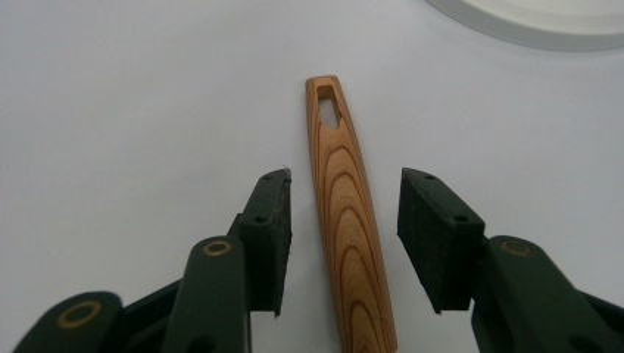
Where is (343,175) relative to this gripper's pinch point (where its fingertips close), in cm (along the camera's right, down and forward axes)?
(0.3, -0.8, 1.6)

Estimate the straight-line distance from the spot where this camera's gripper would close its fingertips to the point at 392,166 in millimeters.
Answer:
44

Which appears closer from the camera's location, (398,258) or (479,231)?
(479,231)

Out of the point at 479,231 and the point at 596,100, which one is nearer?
the point at 479,231

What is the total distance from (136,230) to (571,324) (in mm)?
149

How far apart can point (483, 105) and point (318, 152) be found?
3.34 inches

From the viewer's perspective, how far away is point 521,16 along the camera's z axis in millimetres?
153

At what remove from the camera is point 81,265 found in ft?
0.449

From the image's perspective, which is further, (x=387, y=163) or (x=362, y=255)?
(x=387, y=163)

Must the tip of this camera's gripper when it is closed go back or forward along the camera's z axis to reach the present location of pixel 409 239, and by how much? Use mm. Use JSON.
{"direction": "back", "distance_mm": 24}

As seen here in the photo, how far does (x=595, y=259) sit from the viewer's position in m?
0.136

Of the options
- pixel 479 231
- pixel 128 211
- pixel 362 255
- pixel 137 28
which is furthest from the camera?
pixel 137 28

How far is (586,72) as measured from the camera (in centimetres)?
15.6

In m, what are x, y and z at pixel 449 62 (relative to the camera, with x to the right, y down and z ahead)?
(0.068, -0.057, 0.158)

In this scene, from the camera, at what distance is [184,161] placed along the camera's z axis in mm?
147

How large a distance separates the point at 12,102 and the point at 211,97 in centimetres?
9.7

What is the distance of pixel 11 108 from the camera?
15.4 cm

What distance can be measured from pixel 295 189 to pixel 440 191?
0.239ft

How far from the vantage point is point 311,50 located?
160mm

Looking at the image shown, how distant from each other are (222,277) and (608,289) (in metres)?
0.161

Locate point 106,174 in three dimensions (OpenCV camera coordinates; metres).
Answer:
(-0.095, -0.001, 0.146)

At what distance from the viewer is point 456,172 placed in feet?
0.476

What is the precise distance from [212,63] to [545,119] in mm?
163

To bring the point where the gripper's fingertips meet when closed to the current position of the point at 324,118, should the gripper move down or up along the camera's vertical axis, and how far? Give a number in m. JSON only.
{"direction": "up", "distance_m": 0.034}

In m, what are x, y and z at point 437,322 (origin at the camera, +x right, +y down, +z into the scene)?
(0.051, 0.060, 0.130)

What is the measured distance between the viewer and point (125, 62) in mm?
159

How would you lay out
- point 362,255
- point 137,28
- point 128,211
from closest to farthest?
point 362,255 < point 128,211 < point 137,28
